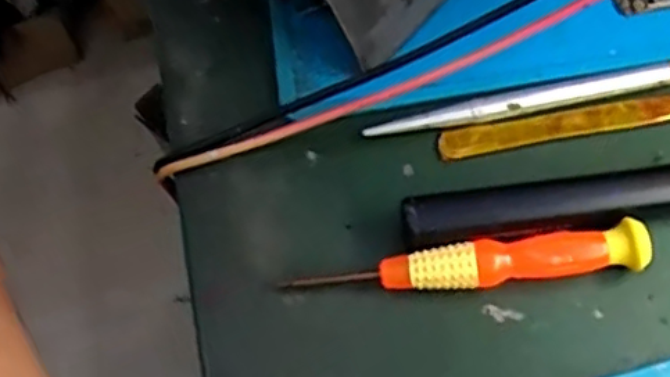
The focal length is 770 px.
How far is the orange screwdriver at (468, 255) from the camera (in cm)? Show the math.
Edge pixels: (283, 283), (652, 243)
True size parallel to the image plane ≈ 11.8 cm
Apparent size = √((652 − 283)² + (283 − 243)²) = 371 px
Depth = focal length × true size / apparent size = 770 × 11.8 / 371 = 24.5 cm
